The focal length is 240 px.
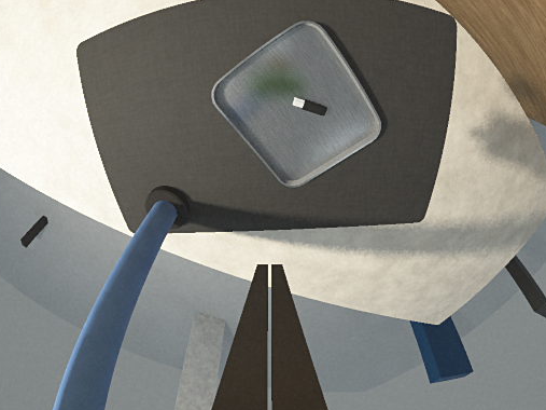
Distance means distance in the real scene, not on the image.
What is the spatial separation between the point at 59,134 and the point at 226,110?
0.372 m

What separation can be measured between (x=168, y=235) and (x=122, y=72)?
0.339 m

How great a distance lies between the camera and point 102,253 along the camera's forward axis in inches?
72.11

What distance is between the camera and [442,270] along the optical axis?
55.1cm

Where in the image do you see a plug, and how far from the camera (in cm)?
(310, 106), 33.3 cm

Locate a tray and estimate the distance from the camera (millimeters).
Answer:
(291, 126), 363 millimeters

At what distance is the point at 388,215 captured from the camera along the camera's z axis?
453 millimetres

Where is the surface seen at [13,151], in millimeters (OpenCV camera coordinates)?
(-671, -148, 363)

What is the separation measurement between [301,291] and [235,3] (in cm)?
61.0

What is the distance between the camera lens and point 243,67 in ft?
1.031

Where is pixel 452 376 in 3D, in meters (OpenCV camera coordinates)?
(1.457, 1.365, 1.239)

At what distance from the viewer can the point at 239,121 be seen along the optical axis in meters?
0.359

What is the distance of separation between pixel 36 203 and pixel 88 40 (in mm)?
2331

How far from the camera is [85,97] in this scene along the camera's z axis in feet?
1.062

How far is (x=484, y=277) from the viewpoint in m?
0.587

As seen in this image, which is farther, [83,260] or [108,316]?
[83,260]

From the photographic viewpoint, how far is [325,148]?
38.1cm

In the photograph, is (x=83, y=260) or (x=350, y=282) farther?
(x=83, y=260)

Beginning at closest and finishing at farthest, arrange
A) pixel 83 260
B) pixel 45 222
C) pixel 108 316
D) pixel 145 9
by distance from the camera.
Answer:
pixel 108 316
pixel 145 9
pixel 45 222
pixel 83 260
